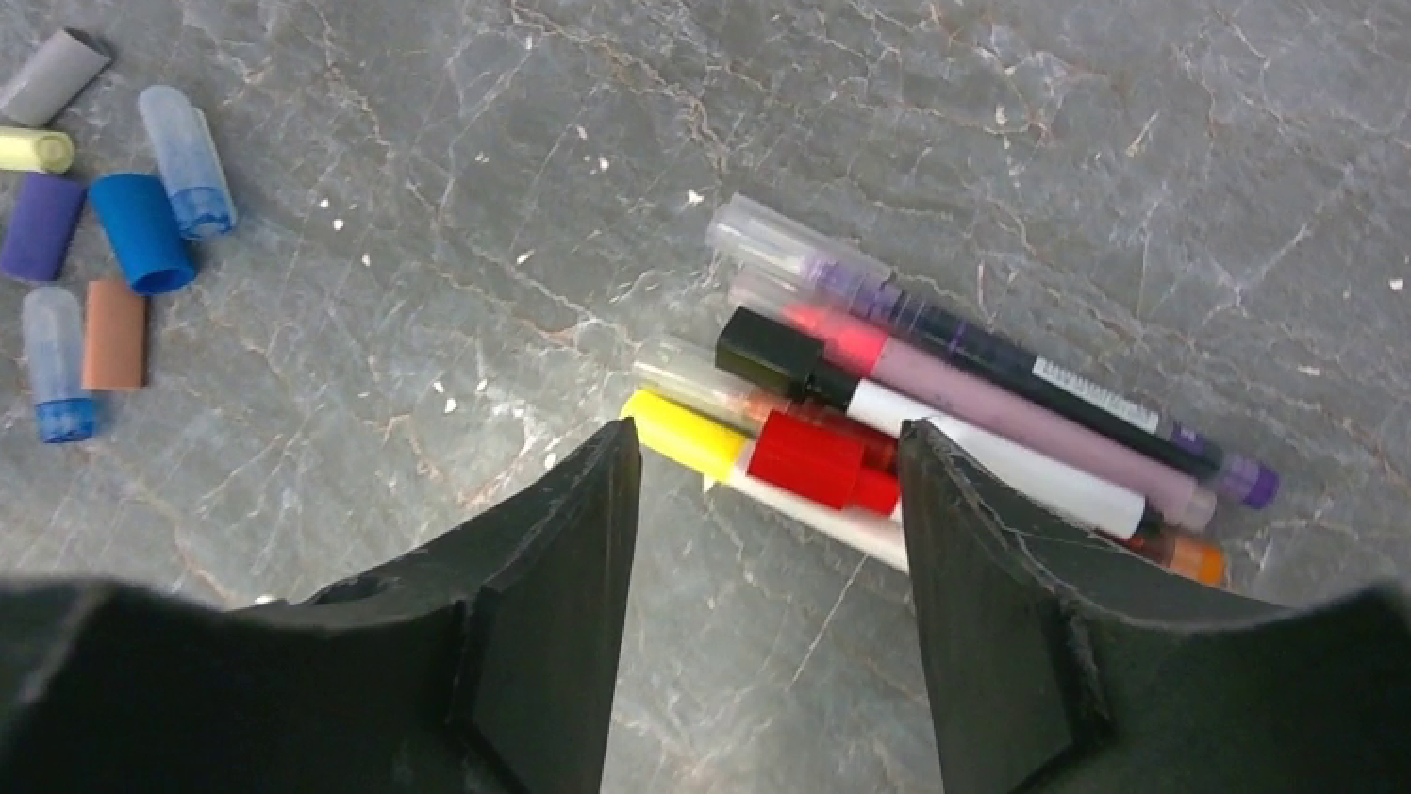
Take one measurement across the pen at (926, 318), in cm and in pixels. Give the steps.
Real size ≈ 14.1 cm
Edge pixels: (716, 216), (1276, 488)
Apparent size = √((1276 − 716)² + (488 − 216)²) = 623 px
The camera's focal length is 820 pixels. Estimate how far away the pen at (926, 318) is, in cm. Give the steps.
Depth = focal length × real size / apparent size = 820 × 14.1 / 623 = 18.6 cm
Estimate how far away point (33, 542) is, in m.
0.23
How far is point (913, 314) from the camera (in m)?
0.19
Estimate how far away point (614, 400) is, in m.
0.21
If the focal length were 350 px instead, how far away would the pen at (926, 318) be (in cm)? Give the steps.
Depth = focal length × real size / apparent size = 350 × 14.1 / 623 = 7.9 cm
